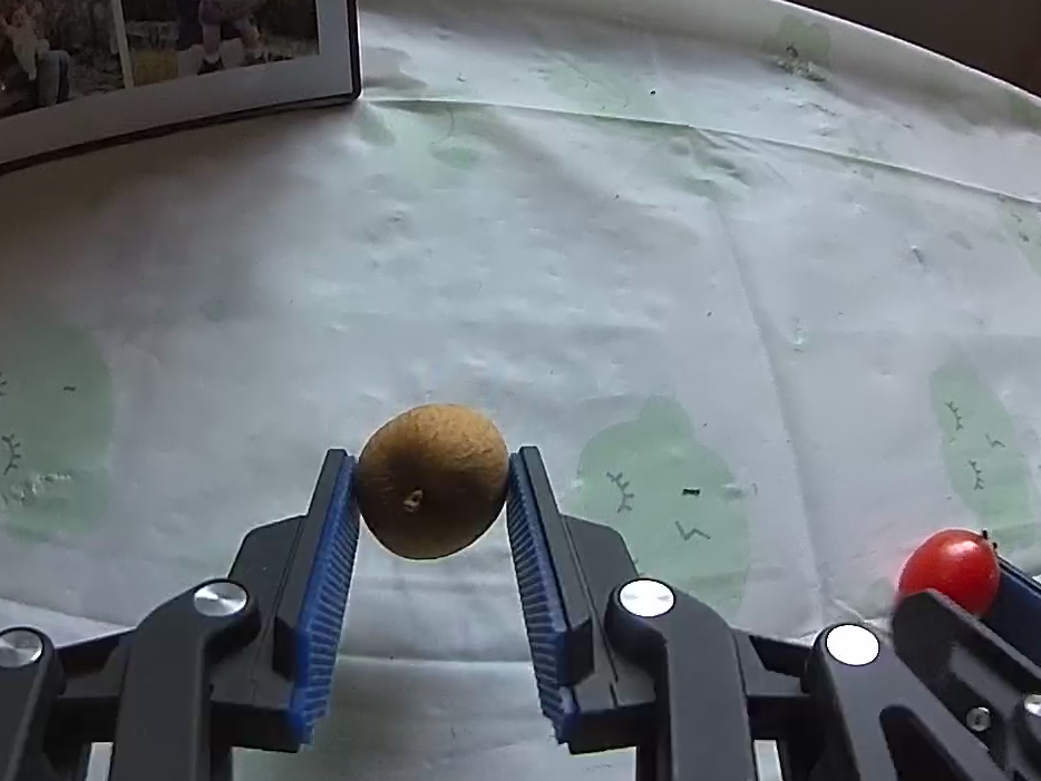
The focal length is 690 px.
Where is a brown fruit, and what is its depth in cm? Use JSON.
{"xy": [429, 486], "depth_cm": 10.9}
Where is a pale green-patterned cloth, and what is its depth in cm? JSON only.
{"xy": [801, 295], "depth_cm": 19.5}
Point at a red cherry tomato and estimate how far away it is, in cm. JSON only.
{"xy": [955, 562], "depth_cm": 11.8}
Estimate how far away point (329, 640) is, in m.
0.082
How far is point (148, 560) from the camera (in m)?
0.129
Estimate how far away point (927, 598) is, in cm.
11.1
